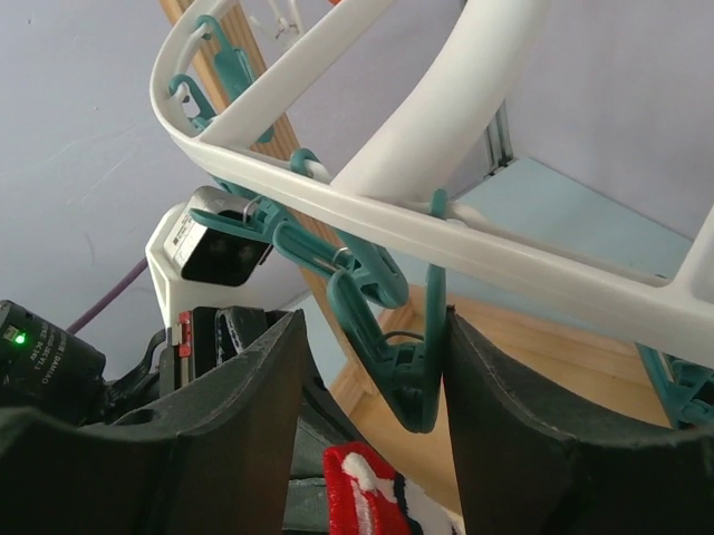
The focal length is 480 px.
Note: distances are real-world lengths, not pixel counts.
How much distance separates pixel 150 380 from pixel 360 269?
0.147 metres

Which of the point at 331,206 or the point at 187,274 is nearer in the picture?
the point at 331,206

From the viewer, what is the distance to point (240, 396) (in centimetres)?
8.4

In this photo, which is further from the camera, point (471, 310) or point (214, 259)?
point (471, 310)

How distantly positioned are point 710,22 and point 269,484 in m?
0.531

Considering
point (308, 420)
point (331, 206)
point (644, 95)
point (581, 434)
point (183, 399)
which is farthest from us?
point (644, 95)

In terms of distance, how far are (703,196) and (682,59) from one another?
16.1cm

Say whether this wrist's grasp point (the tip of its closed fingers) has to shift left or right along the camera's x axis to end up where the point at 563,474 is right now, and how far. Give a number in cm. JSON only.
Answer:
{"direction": "right", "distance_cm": 1.9}

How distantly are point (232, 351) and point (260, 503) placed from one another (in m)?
0.124

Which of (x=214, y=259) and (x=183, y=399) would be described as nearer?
(x=183, y=399)

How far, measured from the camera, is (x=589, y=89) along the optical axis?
1.934ft

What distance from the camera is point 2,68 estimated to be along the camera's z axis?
49.1 centimetres

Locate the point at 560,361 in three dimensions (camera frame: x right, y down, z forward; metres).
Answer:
(0.227, 0.105, 0.525)

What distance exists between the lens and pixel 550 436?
60 millimetres

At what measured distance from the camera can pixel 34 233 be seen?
23.08 inches

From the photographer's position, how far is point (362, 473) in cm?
17.7

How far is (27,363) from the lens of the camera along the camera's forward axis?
0.221 m

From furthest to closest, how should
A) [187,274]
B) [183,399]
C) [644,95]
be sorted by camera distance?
[644,95], [187,274], [183,399]

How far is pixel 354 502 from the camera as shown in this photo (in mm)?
173

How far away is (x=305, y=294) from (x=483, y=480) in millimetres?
690

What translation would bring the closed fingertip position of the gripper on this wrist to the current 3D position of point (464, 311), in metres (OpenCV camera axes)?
(0.125, 0.036, 0.425)

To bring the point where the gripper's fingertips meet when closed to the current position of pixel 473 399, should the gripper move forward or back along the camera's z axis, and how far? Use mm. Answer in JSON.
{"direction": "back", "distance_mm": 47}

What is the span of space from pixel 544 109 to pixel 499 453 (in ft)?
2.311

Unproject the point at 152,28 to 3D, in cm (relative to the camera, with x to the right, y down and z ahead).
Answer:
(-22.2, -26.0, 52.8)

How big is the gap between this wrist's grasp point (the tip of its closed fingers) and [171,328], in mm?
112

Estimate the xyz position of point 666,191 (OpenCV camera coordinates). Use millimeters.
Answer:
(380, -94, 570)

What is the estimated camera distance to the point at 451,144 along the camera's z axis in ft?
0.434
